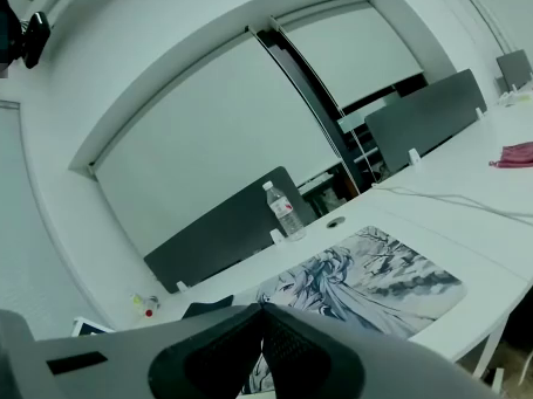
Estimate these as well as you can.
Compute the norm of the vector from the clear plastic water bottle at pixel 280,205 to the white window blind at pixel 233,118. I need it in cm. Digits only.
51.4

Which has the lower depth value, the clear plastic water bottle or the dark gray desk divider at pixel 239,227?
clear plastic water bottle

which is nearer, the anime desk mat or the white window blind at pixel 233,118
anime desk mat

